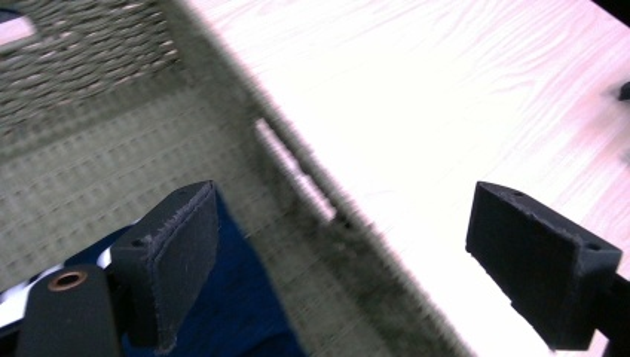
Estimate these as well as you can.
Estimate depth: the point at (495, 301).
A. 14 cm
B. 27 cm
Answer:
B. 27 cm
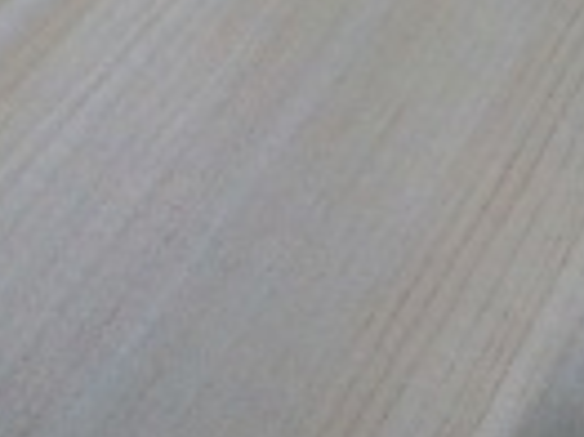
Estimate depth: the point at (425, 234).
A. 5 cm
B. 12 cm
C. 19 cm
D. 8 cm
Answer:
B. 12 cm
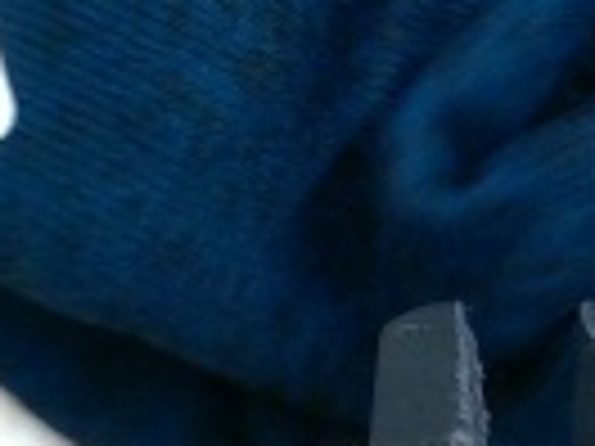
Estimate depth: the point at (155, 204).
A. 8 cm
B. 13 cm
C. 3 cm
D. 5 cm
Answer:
B. 13 cm
